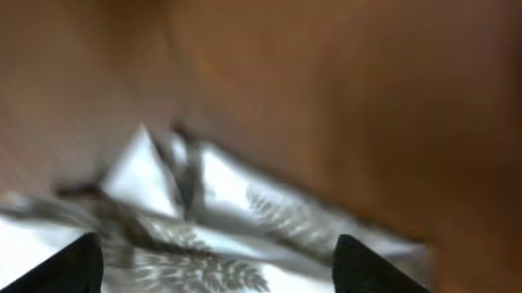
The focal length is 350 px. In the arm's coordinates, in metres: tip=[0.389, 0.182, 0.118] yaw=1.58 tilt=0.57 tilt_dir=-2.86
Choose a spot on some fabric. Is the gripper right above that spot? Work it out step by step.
Fabric: pixel (216, 263)
Where the gripper would land: (253, 212)
Error right in the picture: about -0.025 m
Error up in the picture: about -0.035 m
Picture right, in the arm's axes = (cos(yaw), sin(yaw)) = (cos(1.58), sin(1.58)) = (-0.009, 1.000)
Picture up, in the arm's axes = (-sin(yaw), cos(yaw)) = (-1.000, -0.009)
Move = error right * picture right + error up * picture up = -0.025 * (-0.009, 1.000) + (-0.035) * (-1.000, -0.009) = (0.035, -0.025) m
New position = tip + move = (0.389, 0.182) + (0.035, -0.025) = (0.424, 0.157) m
Distance to move = sqrt(0.035^2 + (-0.025)^2) = 0.043 m
Lined up (within 0.02 m)? 0.043 >= 0.02, so no
